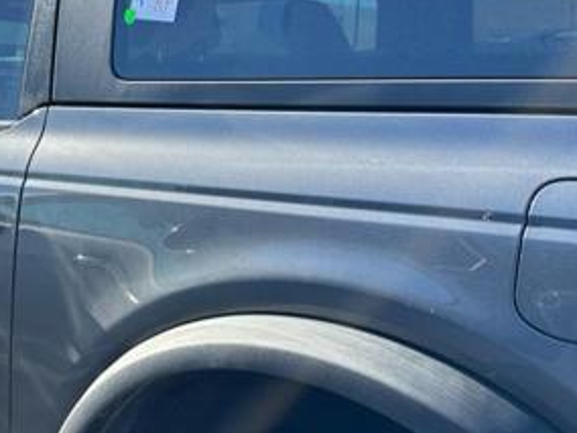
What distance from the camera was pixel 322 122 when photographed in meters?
1.57

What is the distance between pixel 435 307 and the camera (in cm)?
136

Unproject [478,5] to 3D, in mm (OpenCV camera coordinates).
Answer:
(296, -335, 1505)

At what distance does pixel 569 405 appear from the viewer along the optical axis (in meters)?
1.29

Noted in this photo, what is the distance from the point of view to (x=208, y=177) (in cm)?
159

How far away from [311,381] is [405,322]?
171mm

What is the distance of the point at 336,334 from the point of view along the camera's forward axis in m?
1.44

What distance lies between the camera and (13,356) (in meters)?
1.81

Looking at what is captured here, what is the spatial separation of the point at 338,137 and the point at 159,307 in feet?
1.43

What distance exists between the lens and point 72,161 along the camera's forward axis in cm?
176

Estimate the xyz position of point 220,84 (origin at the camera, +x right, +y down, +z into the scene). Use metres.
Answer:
(-0.13, -0.25, 1.70)

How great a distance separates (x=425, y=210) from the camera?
4.60ft

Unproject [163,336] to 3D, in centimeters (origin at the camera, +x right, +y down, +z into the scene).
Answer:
(-22, 21, 159)

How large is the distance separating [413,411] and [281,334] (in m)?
0.24

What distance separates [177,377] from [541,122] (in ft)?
2.40

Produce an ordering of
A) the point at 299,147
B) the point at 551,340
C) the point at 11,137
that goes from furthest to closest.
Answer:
the point at 11,137 > the point at 299,147 > the point at 551,340

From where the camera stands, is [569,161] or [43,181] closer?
[569,161]

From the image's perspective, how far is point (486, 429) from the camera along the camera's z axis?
1.31 meters

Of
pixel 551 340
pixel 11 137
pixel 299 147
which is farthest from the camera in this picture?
pixel 11 137

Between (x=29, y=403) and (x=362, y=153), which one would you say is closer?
(x=362, y=153)

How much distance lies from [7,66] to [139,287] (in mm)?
739

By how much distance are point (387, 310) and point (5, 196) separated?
0.86 metres

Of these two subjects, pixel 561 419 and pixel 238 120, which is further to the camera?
pixel 238 120
